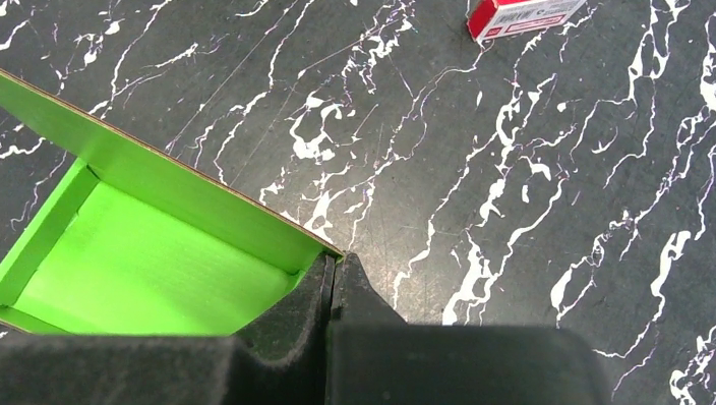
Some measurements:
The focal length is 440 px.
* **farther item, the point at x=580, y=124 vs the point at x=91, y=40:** The point at x=580, y=124
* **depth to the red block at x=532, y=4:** 267 mm
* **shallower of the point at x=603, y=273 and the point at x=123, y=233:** The point at x=123, y=233
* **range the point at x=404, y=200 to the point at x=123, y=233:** 161 mm
